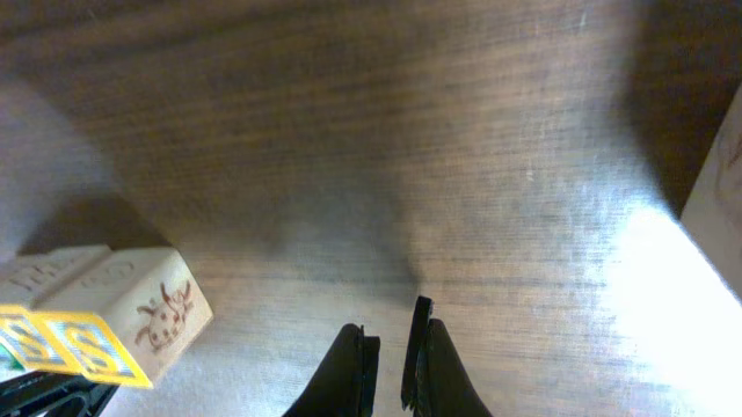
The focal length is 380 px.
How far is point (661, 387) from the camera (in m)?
0.098
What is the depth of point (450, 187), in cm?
8.7
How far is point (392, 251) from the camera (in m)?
0.101
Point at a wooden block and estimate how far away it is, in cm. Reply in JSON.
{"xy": [128, 316], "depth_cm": 10.8}
